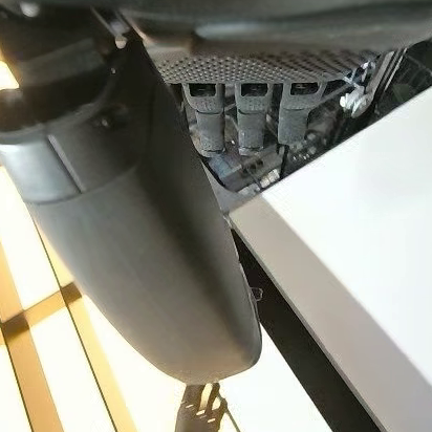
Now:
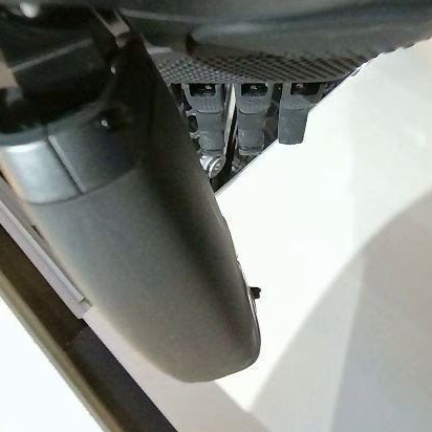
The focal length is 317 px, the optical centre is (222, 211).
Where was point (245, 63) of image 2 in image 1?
on the gripper
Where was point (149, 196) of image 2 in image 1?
on the gripper
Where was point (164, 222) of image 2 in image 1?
on the gripper
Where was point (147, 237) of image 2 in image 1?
on the gripper
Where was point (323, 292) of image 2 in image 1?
out of view
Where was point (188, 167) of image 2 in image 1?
on the gripper
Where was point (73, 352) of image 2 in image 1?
hidden
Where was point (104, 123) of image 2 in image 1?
on the gripper
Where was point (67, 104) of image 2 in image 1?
on the gripper
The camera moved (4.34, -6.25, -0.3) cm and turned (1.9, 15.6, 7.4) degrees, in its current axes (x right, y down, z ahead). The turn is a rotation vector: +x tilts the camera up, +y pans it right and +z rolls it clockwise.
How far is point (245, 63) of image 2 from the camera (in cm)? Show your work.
In image 1: it moves with the camera, so can't triangulate
Depth by eye ≈ 7.3 cm
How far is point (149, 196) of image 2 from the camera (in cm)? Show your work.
In image 1: it moves with the camera, so can't triangulate
Depth by eye ≈ 5.8 cm
